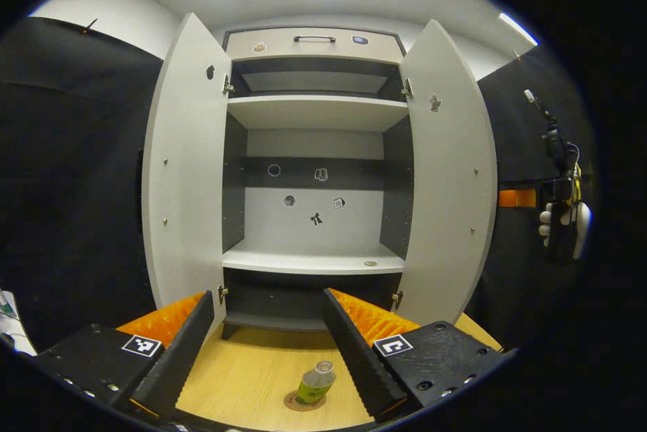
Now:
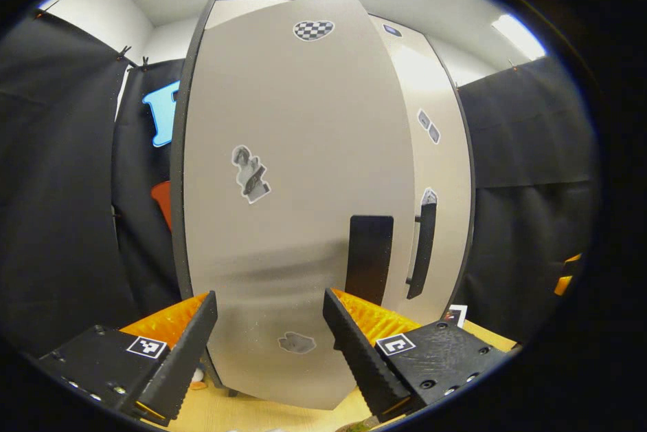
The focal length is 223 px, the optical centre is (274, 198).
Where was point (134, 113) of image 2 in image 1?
hidden
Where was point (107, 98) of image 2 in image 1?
hidden
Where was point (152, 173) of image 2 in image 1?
hidden
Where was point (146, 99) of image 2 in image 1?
hidden
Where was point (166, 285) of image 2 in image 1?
hidden
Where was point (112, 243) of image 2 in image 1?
hidden
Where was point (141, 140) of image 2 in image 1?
hidden
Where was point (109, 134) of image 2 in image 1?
hidden
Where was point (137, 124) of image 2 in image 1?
hidden
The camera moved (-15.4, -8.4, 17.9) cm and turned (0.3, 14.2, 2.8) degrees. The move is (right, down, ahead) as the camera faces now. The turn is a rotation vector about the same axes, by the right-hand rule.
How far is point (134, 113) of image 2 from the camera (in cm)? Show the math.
In image 1: hidden, so can't triangulate
Estimated depth ≈ 79.9 cm
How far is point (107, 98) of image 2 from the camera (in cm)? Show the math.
In image 1: hidden, so can't triangulate
Estimated depth ≈ 63.8 cm
